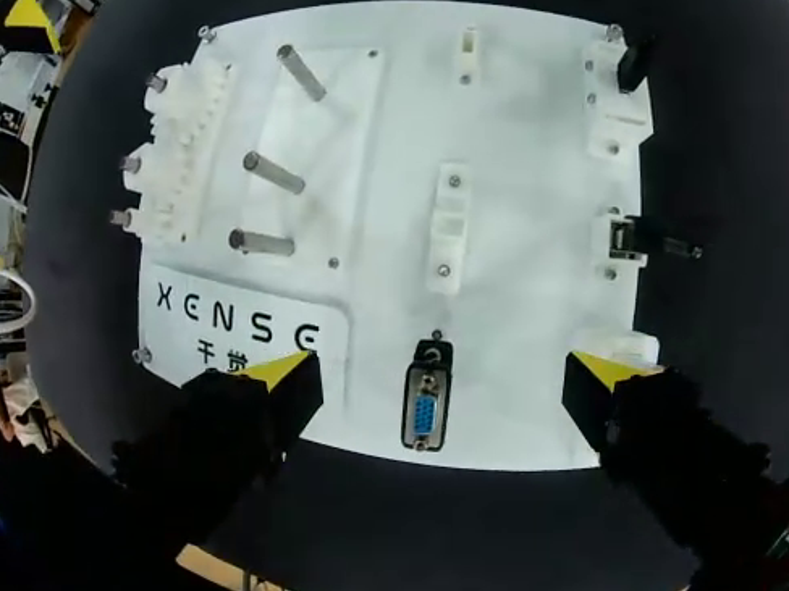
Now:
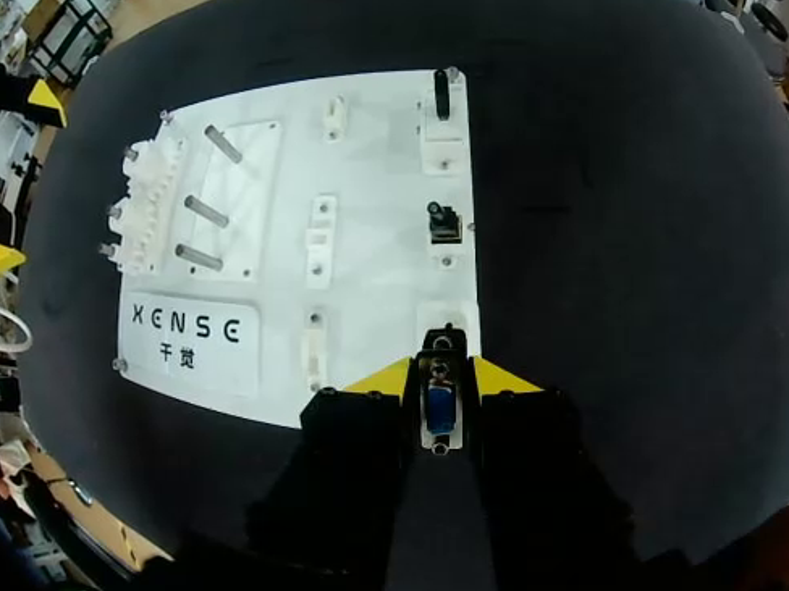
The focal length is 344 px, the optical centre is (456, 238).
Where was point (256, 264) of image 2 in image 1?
[346, 250]
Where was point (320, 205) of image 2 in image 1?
[450, 177]
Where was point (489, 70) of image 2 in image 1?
[645, 37]
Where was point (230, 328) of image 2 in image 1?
[304, 335]
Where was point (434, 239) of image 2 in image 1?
[613, 253]
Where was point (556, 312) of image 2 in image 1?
[697, 338]
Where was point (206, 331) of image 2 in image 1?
[266, 335]
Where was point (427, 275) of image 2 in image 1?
[586, 289]
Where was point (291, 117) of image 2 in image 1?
[400, 45]
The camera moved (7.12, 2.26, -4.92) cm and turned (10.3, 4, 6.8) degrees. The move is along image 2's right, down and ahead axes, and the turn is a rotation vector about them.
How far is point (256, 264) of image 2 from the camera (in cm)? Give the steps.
Match in image 1: (346, 250)
Lens distortion: too large to triangulate
Estimated depth ~ 19.4 cm
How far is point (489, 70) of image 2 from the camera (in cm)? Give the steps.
Match in image 1: (645, 37)
Lens distortion: too large to triangulate
Estimated depth ~ 25.1 cm
